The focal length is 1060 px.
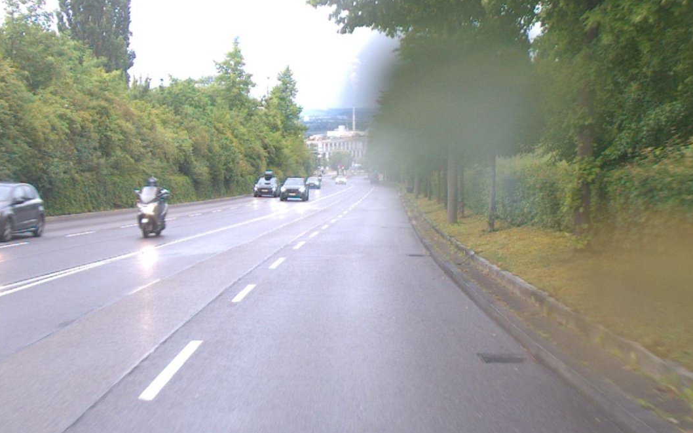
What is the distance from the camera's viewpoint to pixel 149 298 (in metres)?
14.3

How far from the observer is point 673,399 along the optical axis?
23.2 ft

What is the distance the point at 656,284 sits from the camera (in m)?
11.3

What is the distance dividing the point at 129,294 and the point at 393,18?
5632 millimetres

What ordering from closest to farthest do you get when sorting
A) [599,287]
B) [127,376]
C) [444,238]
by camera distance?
[127,376], [599,287], [444,238]

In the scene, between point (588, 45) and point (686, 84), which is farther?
point (686, 84)

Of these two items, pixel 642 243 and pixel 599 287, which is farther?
pixel 642 243

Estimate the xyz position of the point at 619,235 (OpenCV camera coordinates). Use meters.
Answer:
(3.95, 0.26, 15.34)

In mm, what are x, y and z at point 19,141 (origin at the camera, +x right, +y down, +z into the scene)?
(-11281, -2470, 36425)

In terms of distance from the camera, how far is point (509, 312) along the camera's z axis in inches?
479

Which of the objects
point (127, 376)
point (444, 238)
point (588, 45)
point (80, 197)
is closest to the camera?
point (127, 376)

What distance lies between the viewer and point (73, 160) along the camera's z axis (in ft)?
141

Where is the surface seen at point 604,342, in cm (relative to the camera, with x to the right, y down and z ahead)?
(228, 106, 939)

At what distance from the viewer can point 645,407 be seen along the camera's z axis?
7.02 meters

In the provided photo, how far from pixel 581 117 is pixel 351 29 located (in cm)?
375

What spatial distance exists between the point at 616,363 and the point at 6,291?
30.5 feet

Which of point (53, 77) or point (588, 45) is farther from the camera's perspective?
point (53, 77)

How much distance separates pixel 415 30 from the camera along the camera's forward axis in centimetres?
1708

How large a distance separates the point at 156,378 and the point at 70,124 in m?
34.9

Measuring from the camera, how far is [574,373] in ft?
27.7

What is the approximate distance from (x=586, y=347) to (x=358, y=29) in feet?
27.5

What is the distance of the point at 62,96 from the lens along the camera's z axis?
4506cm

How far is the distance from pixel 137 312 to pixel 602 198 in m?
7.54
